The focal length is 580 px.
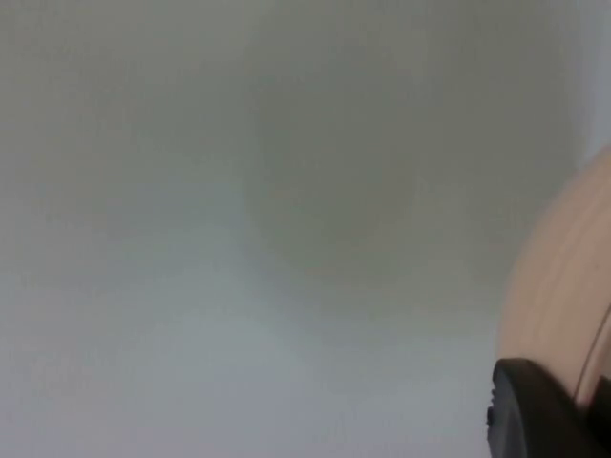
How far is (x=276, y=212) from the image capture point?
0.633 ft

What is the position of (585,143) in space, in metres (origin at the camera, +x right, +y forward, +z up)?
(0.112, 0.240, 0.039)

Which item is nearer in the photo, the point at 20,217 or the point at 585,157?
the point at 20,217

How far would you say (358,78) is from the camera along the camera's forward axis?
19.7 centimetres

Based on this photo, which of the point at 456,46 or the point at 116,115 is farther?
the point at 456,46

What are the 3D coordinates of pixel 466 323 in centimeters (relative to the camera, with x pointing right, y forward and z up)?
(6.2, 23.0, -3.3)

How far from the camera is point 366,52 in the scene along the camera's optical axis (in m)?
0.196

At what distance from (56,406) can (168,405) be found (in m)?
0.033

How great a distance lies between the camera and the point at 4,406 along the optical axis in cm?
17.2

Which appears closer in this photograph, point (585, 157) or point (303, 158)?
point (303, 158)

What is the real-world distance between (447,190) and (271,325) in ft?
0.268

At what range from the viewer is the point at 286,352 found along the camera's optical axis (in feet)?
0.667

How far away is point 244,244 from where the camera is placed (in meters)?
0.191

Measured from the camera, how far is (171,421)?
192 millimetres

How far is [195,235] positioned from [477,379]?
13.0 cm

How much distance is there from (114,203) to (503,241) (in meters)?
0.146

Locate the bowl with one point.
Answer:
(563, 295)

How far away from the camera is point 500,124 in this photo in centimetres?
22.2
